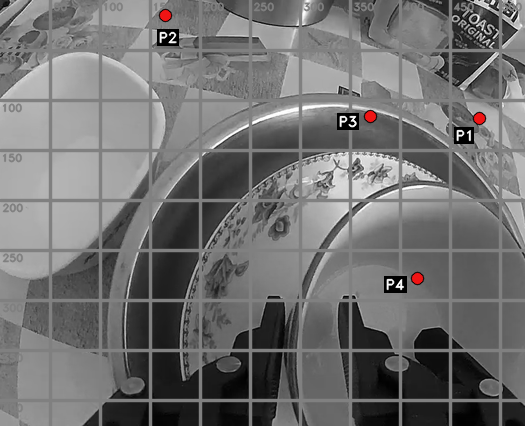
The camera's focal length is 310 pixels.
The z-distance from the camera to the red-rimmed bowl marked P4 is 142 mm.
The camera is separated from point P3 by 157 mm.
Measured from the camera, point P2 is 239 mm away.
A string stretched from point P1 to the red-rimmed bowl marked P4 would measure 250 mm.
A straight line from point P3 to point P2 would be 218 mm long.
